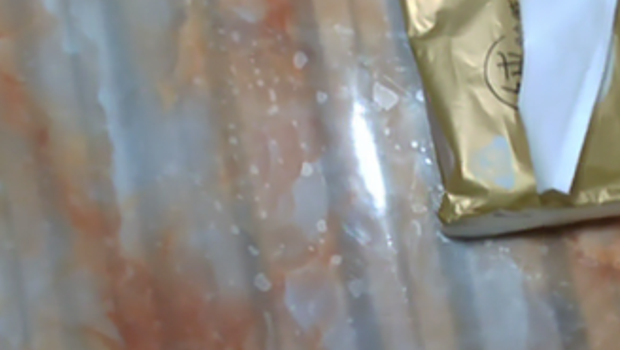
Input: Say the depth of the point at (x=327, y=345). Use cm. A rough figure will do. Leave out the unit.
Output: 39
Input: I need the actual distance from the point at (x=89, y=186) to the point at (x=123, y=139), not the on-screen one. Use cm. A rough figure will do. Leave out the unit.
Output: 3
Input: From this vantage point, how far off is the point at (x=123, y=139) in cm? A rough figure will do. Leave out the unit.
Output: 42
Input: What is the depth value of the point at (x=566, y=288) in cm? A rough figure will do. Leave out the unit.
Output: 37
